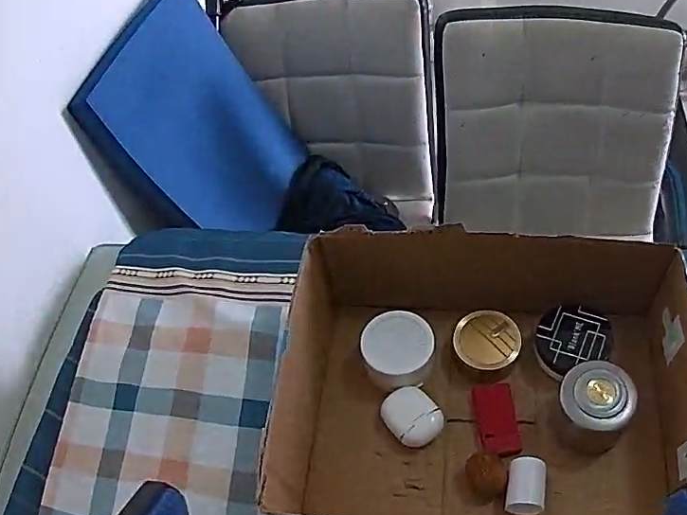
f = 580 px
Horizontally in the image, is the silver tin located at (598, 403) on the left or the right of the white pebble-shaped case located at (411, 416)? Right
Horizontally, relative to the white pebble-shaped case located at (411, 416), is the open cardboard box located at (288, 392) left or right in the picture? Left
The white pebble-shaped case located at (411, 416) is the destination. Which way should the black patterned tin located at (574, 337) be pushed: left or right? Left
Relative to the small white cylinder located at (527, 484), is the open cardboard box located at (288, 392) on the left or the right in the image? Left
